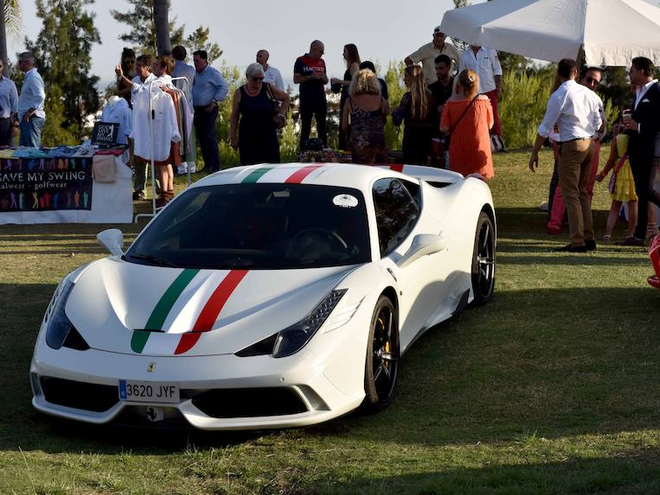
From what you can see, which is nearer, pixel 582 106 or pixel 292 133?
pixel 582 106

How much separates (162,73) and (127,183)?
64.9 inches

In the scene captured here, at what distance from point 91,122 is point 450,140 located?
40499 millimetres

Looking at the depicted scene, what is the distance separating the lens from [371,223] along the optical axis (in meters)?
6.55

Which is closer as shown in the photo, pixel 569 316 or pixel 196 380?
pixel 196 380

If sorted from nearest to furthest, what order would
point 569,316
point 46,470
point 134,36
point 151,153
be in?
point 46,470 < point 569,316 < point 151,153 < point 134,36

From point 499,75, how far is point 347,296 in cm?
1311

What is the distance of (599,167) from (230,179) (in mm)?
12231

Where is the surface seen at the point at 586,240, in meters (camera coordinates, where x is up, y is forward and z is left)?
(0.07, 11.68, -2.75)

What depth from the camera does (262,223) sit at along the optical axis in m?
6.54

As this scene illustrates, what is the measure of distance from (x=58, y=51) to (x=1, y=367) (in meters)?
46.1

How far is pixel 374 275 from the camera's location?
601 cm

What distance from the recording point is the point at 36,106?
1785cm

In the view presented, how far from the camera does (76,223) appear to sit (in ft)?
49.1

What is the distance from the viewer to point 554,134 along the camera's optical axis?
13013 mm

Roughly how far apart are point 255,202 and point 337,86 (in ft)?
36.2

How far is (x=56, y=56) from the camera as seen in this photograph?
50.4 meters

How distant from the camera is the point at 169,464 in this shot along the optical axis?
5.11 meters

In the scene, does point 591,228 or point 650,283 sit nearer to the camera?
point 650,283

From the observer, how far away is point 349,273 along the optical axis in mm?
5930

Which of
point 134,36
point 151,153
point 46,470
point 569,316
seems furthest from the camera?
point 134,36

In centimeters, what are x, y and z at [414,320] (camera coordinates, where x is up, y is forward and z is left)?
(-45, 674, -52)

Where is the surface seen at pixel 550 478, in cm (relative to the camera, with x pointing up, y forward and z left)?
(-98, 462, -94)
